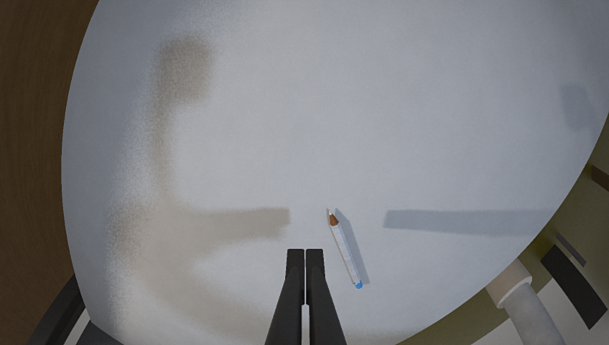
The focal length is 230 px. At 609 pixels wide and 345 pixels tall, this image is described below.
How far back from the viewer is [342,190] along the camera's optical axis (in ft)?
0.569

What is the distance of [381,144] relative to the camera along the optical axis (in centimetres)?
15.7

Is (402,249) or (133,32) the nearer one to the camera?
(133,32)

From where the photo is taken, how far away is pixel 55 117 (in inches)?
9.44

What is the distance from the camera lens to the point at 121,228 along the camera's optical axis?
20.0cm

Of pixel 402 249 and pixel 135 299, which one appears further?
pixel 135 299

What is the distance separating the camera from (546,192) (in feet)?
0.576

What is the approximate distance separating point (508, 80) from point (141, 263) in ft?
1.465

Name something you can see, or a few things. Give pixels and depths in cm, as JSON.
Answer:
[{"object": "pencil", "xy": [345, 250], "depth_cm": 19.0}]

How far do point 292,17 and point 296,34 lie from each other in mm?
12

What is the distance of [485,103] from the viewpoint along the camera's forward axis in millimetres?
139

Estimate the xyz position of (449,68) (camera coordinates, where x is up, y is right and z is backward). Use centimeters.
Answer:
(7.6, 10.6, -13.1)

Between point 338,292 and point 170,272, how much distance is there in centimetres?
20.3

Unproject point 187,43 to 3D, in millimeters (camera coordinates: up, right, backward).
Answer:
(90, -82, -126)

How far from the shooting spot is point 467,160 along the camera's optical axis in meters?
0.161

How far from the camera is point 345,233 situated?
7.53 inches

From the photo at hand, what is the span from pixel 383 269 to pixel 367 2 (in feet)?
0.778

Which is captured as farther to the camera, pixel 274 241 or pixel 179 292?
pixel 179 292
